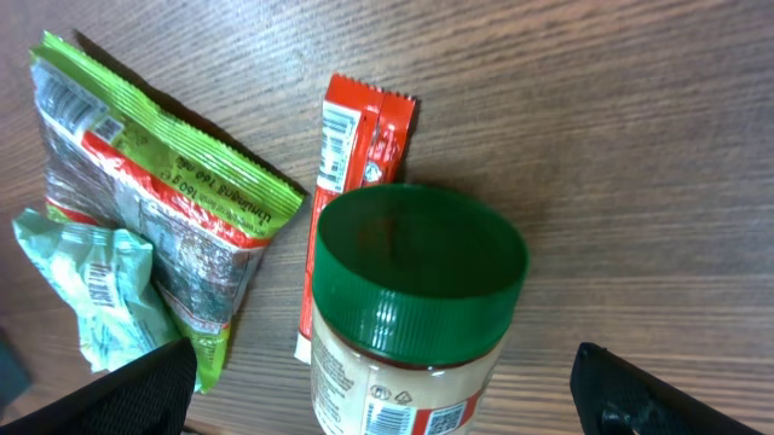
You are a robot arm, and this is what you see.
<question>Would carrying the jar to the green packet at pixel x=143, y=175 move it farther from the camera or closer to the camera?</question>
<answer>farther</answer>
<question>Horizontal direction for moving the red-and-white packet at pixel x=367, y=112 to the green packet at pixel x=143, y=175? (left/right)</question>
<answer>left</answer>
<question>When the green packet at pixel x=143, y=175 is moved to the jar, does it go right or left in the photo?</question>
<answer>right</answer>
